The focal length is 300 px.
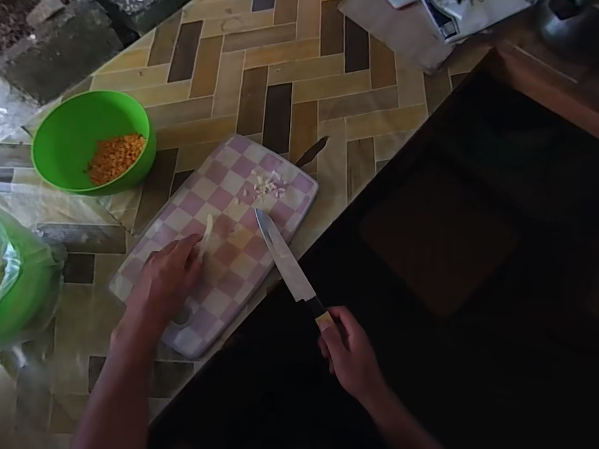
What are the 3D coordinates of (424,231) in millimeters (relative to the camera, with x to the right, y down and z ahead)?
(445, 25, 1059)

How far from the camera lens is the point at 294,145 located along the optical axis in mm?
573

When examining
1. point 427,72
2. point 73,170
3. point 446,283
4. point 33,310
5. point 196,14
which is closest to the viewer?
point 33,310

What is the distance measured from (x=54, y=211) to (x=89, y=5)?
184.6cm

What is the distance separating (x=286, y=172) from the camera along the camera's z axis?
0.53 metres

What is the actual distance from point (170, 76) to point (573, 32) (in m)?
0.81

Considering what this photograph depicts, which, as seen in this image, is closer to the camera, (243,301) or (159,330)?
(159,330)

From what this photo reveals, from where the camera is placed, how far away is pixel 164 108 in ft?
1.95

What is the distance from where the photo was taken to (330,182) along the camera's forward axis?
54.9cm

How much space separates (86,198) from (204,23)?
18.11 inches

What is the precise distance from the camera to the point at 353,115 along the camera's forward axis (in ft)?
1.94

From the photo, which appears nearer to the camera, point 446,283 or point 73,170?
point 73,170

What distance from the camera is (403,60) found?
2.053ft

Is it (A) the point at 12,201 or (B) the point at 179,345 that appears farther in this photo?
(A) the point at 12,201

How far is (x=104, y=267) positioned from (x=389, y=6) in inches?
30.56

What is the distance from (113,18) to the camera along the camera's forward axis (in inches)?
73.44

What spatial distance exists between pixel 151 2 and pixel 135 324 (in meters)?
2.35

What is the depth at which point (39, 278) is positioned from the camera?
43.9 centimetres

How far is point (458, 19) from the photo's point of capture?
0.61 meters

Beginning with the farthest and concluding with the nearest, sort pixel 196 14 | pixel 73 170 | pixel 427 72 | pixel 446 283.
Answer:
pixel 446 283 → pixel 196 14 → pixel 427 72 → pixel 73 170

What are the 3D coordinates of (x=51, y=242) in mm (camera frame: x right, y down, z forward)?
(-432, 32, 517)

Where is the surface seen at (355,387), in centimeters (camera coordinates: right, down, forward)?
(7.7, 22.4, 40.9)

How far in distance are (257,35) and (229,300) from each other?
571 millimetres
